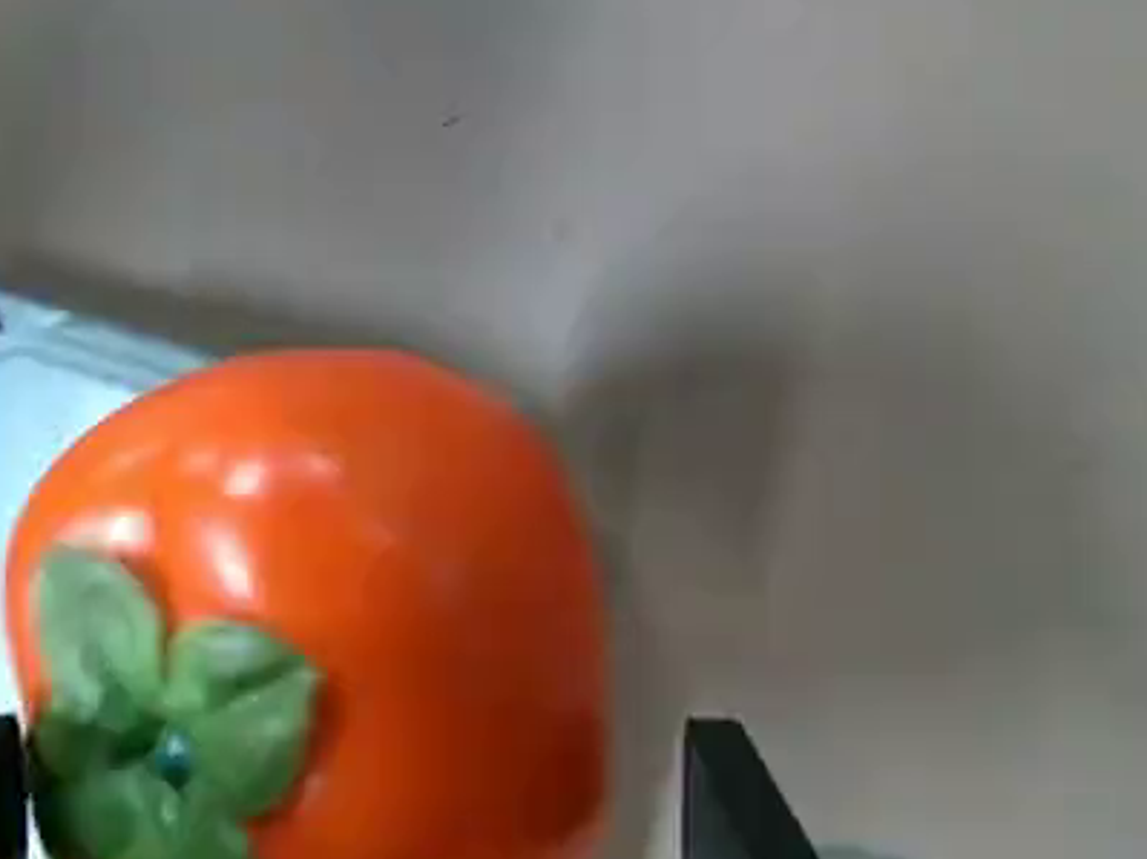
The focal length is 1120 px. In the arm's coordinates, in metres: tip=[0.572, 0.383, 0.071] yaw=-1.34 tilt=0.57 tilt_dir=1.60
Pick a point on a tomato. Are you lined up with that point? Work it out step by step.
Tomato: pixel (346, 504)
Spot straight below the gripper: (362, 727)
Error right in the picture ≈ 0.013 m
Error up in the picture ≈ 0.035 m
Picture right, in the arm's axes = (cos(yaw), sin(yaw)) = (cos(-1.34), sin(-1.34)) = (0.229, -0.973)
Picture up, in the arm's axes = (-sin(yaw), cos(yaw)) = (0.973, 0.229)
Move = error right × picture right + error up × picture up = 0.013 × (0.229, -0.973) + 0.035 × (0.973, 0.229) = (0.037, -0.005) m
Goal = tip + move = (0.572, 0.383) + (0.037, -0.005) = (0.609, 0.378) m
Length of the move = √(0.037² + (-0.005)²) = 0.037 m
Lined up (within 0.02 m)? 0.037 ≥ 0.02, so no
